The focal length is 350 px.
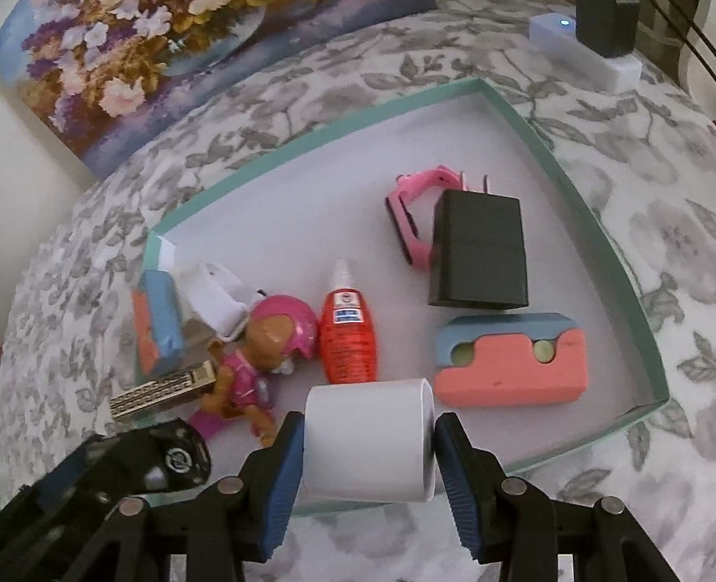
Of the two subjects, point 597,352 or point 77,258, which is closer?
point 597,352

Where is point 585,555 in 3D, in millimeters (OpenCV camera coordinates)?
(53, 60, 48)

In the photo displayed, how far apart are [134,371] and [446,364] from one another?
0.846 ft

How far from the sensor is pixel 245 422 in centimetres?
18.9

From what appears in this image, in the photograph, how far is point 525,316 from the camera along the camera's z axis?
5.61 inches

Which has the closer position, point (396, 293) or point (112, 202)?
point (396, 293)

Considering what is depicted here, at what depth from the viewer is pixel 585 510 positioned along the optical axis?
59mm

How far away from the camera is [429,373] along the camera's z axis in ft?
0.537

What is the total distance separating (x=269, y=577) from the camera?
146 mm

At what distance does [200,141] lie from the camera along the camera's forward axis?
0.351 metres

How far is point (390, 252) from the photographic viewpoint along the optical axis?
0.649 feet

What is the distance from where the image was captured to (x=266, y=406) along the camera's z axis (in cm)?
16.5

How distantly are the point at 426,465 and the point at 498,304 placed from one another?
75mm

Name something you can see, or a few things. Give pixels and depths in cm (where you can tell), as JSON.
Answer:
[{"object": "white paper roll", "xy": [368, 453], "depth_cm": 10.0}, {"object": "pink clip", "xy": [404, 221], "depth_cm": 18.1}, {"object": "orange glue bottle", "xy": [348, 335], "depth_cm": 16.5}, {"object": "black charger", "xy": [479, 248], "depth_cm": 14.0}, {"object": "black adapter", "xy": [594, 41]}]

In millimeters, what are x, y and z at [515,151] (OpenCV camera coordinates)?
(101, -94, 197)

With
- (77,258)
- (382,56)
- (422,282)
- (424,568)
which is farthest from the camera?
(77,258)

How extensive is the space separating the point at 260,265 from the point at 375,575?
20.3 cm

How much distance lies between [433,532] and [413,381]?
0.091 m
